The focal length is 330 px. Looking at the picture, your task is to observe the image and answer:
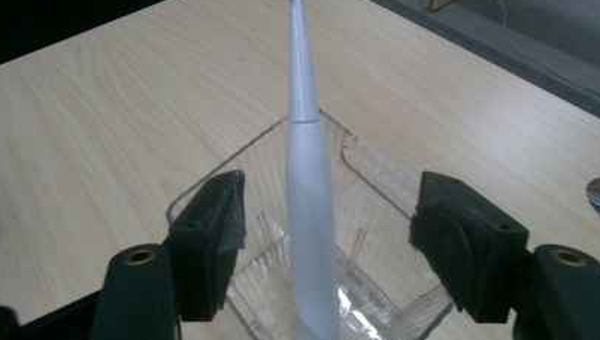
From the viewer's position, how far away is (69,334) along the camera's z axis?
60 millimetres

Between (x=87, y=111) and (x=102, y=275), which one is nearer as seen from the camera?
(x=102, y=275)

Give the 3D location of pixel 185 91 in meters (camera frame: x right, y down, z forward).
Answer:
(-0.123, -0.084, 0.350)

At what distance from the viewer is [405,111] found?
1.069ft

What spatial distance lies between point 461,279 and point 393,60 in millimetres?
337

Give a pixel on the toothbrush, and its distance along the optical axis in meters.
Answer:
(311,216), 0.158 meters

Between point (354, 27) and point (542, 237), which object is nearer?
point (542, 237)

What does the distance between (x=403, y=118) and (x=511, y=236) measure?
0.267 m

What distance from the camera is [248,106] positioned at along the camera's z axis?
1.096 feet

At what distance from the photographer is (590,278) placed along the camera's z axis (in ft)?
0.192

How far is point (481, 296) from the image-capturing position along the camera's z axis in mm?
72

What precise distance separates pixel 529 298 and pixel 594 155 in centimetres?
31.6

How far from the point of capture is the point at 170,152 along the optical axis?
0.991 feet

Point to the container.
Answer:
(373, 178)

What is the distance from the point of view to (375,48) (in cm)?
38.4

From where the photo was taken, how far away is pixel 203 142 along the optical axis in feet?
1.012

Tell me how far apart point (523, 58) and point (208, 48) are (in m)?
1.388

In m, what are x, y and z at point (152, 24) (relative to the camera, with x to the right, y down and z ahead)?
(-0.193, -0.192, 0.426)

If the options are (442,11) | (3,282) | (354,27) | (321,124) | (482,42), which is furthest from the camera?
(442,11)
